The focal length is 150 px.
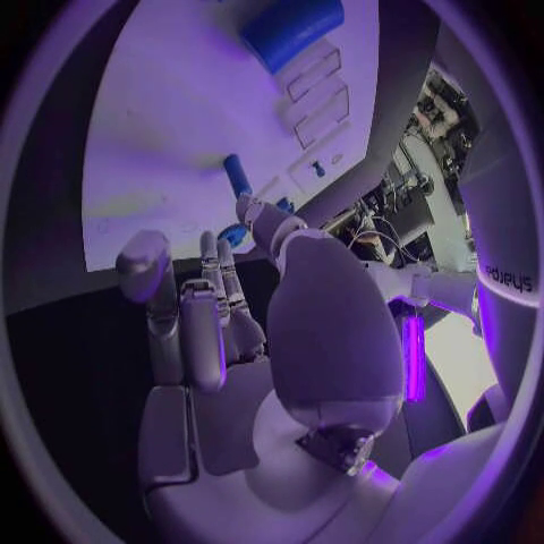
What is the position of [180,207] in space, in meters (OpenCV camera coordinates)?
(-0.103, -0.060, 0.158)

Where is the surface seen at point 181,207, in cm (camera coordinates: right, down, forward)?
(-10.2, -6.0, 15.9)

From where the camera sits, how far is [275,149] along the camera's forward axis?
0.163 m

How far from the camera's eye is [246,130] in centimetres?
12.2

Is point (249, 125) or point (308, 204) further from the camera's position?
point (308, 204)

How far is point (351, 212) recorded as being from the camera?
158.6cm

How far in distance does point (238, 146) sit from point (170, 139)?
6.8 cm

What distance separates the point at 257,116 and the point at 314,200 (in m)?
0.299

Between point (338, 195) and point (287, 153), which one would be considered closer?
point (287, 153)

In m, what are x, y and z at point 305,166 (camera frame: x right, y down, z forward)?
(0.060, -0.134, 0.217)

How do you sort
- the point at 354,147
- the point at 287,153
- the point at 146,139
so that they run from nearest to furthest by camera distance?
the point at 146,139 < the point at 287,153 < the point at 354,147

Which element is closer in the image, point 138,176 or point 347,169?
point 138,176

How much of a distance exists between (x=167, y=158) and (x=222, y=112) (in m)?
0.056

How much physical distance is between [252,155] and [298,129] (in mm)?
57

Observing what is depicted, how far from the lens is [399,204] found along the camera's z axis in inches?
43.78

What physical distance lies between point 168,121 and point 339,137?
0.747ft

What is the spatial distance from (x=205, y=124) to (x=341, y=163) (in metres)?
0.272

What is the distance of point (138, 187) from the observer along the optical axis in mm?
101

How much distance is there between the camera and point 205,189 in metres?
0.159

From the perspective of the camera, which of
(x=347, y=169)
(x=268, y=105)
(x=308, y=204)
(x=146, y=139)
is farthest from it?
(x=308, y=204)

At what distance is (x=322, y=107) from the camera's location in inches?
4.41

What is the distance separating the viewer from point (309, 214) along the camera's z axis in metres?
0.469

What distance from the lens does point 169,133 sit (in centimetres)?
8.4
